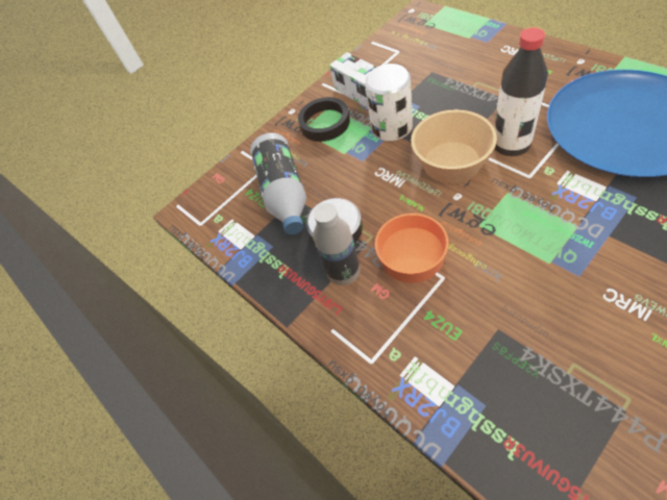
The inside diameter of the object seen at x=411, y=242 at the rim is 98 mm.
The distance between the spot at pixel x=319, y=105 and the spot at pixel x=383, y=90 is 189 mm.
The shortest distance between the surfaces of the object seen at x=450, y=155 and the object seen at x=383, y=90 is 36 mm.
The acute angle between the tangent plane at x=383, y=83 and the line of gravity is 90 degrees.
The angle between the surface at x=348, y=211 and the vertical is 90 degrees.
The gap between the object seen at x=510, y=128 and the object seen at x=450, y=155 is 9 mm.
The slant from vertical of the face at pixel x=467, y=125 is 18 degrees.
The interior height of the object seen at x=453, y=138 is 51 mm.
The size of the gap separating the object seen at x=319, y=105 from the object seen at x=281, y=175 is 49 mm.
